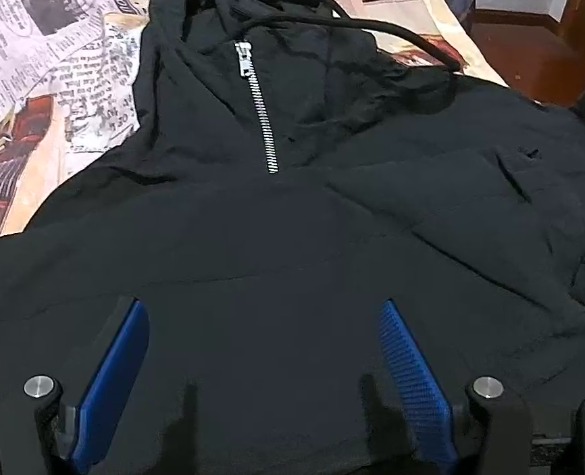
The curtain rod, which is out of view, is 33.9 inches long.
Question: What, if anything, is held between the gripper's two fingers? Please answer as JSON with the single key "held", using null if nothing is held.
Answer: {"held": null}

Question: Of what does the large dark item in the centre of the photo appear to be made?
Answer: Soft woven or knitted fabric

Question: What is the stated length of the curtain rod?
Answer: 33.9 inches

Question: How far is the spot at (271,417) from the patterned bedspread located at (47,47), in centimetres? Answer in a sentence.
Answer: The segment joining the spot at (271,417) and the patterned bedspread located at (47,47) has a length of 46.5 cm.

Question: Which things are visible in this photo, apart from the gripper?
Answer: A black garment with a silver-coloured zip and a dark cord is visible, along with a patterned covering beneath it and a brown surface in a corner.

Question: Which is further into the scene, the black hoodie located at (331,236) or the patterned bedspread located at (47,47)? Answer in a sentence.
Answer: As for the black hoodie located at (331,236) and the patterned bedspread located at (47,47), the farther away is the patterned bedspread.

